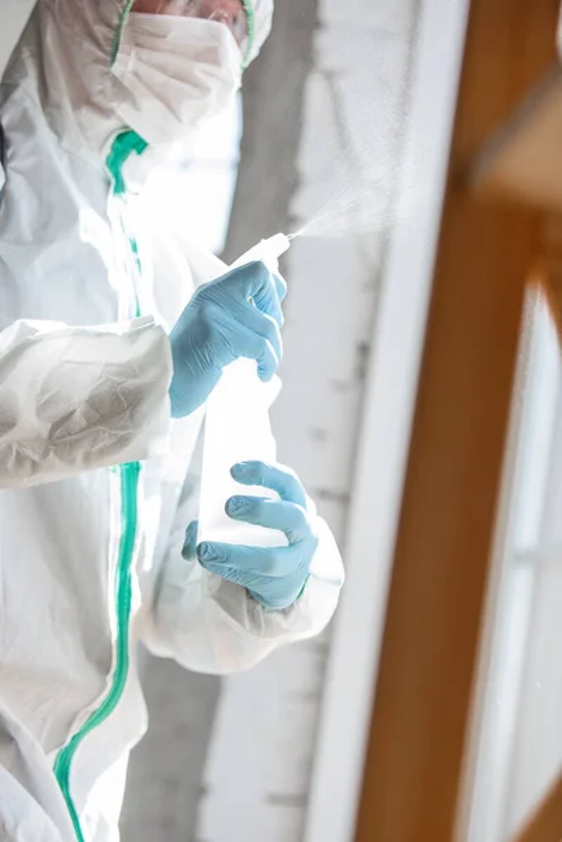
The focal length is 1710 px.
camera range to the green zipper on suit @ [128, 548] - 1.43 m
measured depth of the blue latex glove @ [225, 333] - 1.36 m
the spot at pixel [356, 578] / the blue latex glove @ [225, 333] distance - 0.46 m
